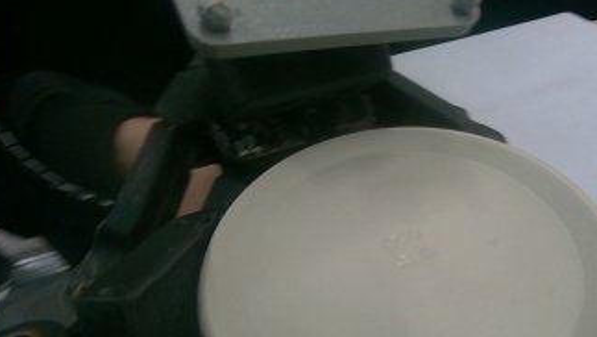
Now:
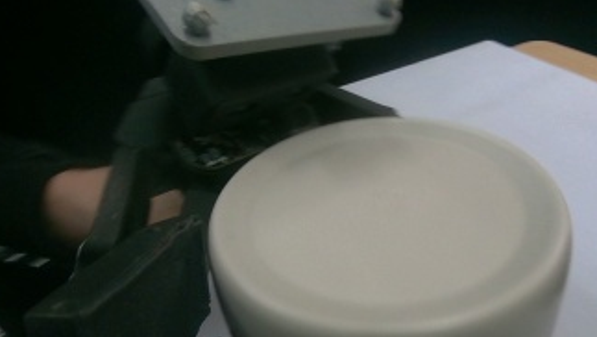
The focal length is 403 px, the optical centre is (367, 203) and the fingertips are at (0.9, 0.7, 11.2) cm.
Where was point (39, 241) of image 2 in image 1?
[110, 183]
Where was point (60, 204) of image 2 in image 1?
[126, 149]
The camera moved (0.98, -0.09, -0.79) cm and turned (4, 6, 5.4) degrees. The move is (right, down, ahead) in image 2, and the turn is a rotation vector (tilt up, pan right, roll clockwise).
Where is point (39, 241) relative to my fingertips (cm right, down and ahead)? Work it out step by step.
Match in image 1: (110, 183)
Lens distortion: small
With the camera's turn undone = (110, 183) rotated by (-4, -6, -5.4) degrees = (46, 239)
Disparity in x = 46 - 39 = 7 px, too small to triangulate
Depth by eye ~ 21.0 cm
Right of the camera ~ -17.3 cm
Down from the camera ~ 2.0 cm
Offset = (right, down, depth) - fingertips = (-17.3, 2.0, 21.0) - (0.9, 0.7, 11.2) = (-18.2, 1.3, 9.8) cm
Between the fingers? no
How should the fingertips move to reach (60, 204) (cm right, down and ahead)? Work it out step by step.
Match in image 1: (126, 149)
Lens distortion: small
With the camera's turn undone = (126, 149) rotated by (-4, -6, -5.4) degrees = (63, 201)
Disparity in x = 63 - 60 = 3 px, too small to triangulate
Depth by eye ~ 20.3 cm
Right of the camera = (x - centre x) * depth / focal length = (60 - 367) * 20.3 / 403 = -15.5 cm
Down from the camera = (y - centre y) * depth / focal length = (204 - 203) * 20.3 / 403 = 0.1 cm
Offset = (right, down, depth) - fingertips = (-15.5, 0.1, 20.3) - (0.9, 0.7, 11.2) = (-16.4, -0.6, 9.1) cm
Between the fingers? no
